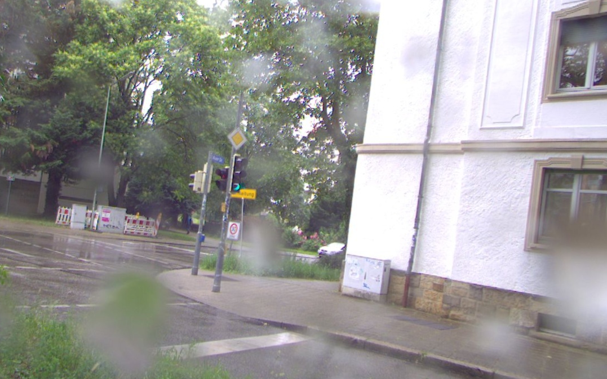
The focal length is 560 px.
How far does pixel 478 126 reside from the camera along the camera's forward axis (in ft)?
43.2

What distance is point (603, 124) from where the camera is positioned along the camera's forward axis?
11.6 meters

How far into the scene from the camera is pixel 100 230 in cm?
3131

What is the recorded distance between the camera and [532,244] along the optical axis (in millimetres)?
12088

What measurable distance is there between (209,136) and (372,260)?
22594 mm

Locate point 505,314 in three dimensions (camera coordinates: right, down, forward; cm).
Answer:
(412, 251, 1216)

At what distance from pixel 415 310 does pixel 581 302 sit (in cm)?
350

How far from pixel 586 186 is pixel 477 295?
9.92 feet

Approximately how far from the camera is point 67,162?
32661 millimetres

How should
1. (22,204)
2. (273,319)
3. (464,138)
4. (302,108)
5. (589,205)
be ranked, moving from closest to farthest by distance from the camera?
(273,319)
(589,205)
(464,138)
(302,108)
(22,204)

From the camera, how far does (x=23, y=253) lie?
14559 mm

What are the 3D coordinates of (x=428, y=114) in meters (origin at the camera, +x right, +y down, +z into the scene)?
(3.00, -1.77, 14.35)

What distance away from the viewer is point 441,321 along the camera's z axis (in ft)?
41.0

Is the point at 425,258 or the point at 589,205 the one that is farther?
the point at 425,258

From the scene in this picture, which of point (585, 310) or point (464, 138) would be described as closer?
point (585, 310)

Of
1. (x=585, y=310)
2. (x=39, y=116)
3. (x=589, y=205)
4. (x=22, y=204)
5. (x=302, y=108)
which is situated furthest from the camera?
(x=22, y=204)

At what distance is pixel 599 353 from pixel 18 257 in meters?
13.0

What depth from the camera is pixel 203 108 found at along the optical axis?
35085 millimetres

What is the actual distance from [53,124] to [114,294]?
23245 mm

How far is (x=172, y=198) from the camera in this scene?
48.0m

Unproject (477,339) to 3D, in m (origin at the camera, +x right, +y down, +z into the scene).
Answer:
(3.14, 2.66, 10.65)

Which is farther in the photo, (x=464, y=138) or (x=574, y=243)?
(x=464, y=138)

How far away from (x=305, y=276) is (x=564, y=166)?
957 centimetres
